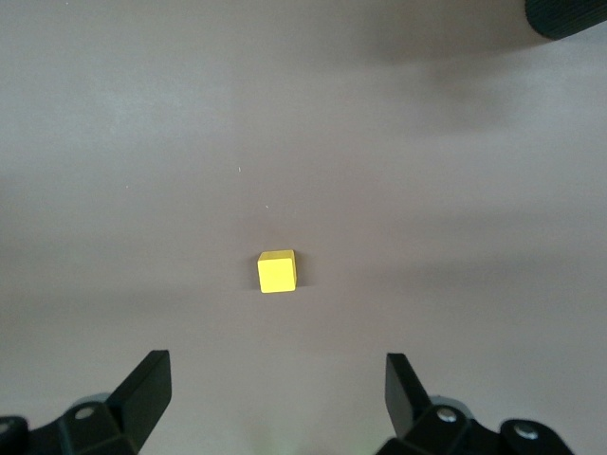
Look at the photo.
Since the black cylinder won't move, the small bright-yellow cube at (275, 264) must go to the right in the image to meet it.
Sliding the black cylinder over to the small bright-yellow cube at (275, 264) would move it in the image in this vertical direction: down.
